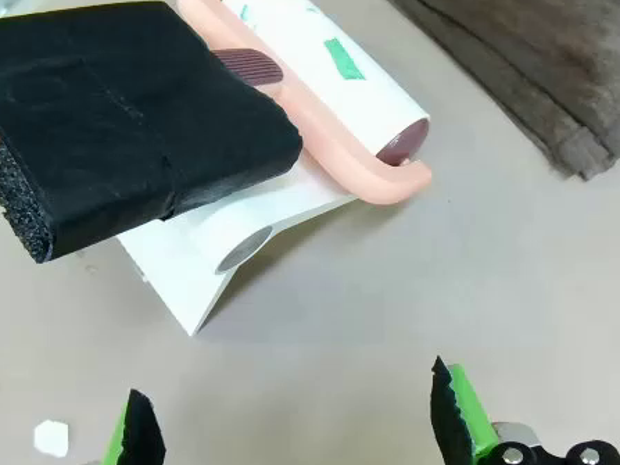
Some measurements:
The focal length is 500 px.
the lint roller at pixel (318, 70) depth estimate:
18.8cm
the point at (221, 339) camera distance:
23.8cm
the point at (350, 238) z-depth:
24.2cm
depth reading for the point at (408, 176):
18.5cm
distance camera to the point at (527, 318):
23.0cm
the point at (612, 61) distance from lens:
23.7cm
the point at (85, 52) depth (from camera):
12.3cm
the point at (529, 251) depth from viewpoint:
23.5cm
